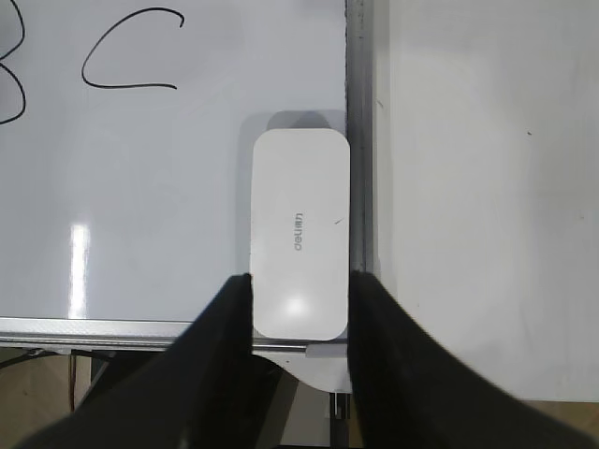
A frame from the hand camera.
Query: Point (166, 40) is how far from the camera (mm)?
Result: 329 millimetres
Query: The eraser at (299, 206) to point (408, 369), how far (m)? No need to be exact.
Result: 0.21 metres
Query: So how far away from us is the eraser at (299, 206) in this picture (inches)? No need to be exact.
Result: 11 inches
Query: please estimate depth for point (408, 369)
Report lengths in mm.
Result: 76 millimetres
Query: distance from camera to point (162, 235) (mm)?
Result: 327 millimetres
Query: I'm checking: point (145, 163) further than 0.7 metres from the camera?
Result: Nope
